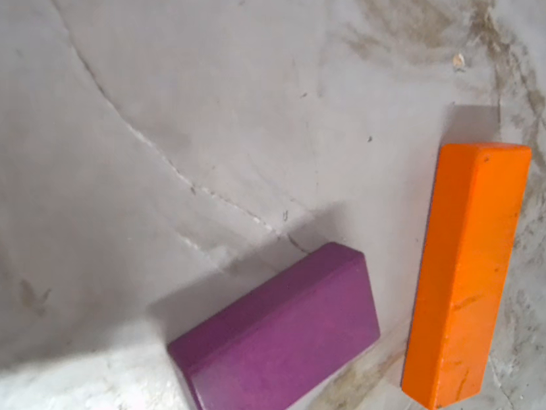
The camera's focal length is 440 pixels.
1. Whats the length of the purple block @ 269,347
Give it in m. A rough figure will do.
0.06
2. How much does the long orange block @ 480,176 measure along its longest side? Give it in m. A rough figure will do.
0.09
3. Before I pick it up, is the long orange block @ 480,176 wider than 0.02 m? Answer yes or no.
yes
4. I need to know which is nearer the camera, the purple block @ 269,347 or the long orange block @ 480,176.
purple block
